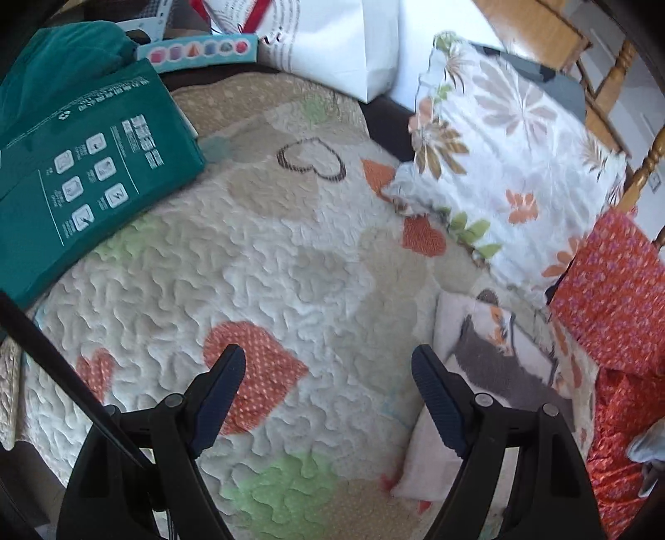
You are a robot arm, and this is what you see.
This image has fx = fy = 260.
is the spot at pixel 495,178 more distant from the lens than the spot at pixel 222,397
A. Yes
B. No
Answer:
A
Which of the two, the spot at pixel 257,352 or the flowered pillow at 511,166, is further from the camera?
A. the flowered pillow at 511,166
B. the spot at pixel 257,352
Answer:
A
I want to know how far the spot at pixel 263,295 is from the camera.
A. 12 centimeters
B. 6 centimeters
C. 3 centimeters
D. 23 centimeters
Answer:
D
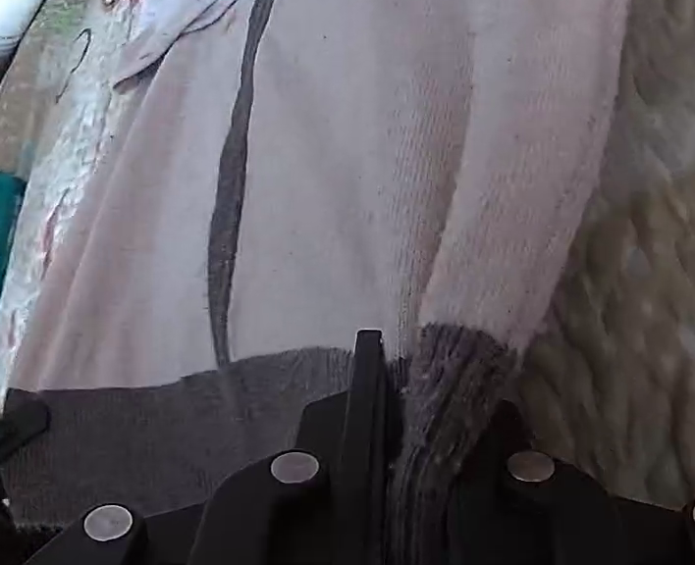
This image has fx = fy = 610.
is the spot at pixel 669,113 more distant from the lens than the spot at pixel 679,536
A. No
B. Yes
Answer:
B
Which of the two, the spot at pixel 41,111 or the spot at pixel 240,521, is further from the camera?
A. the spot at pixel 41,111
B. the spot at pixel 240,521
Answer:
A
I want to know how far the spot at pixel 461,514 is from the camera.
A. 8 centimeters
B. 18 centimeters
Answer:
A
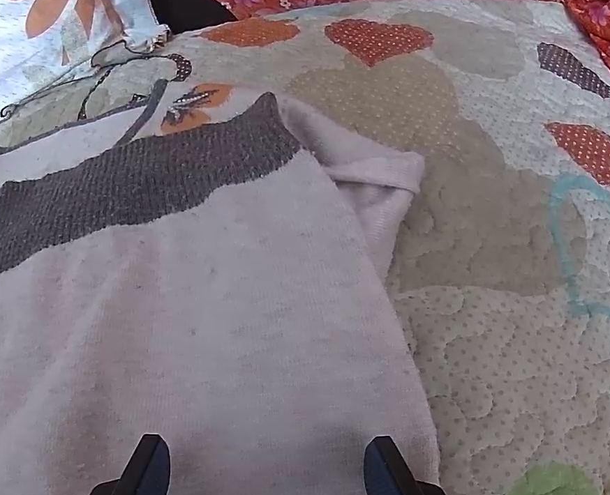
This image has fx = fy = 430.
is the spot at pixel 261,16 more distant from the lens than the spot at pixel 588,249
A. Yes
B. No
Answer:
A
Which of the two, the pale pink short sleeve at 384,180 or the spot at pixel 389,365, is further from the camera?
A. the pale pink short sleeve at 384,180
B. the spot at pixel 389,365
Answer:
A
I want to know how far the spot at pixel 536,74 is from the camera.
A. 28 centimeters
B. 42 centimeters
Answer:
A
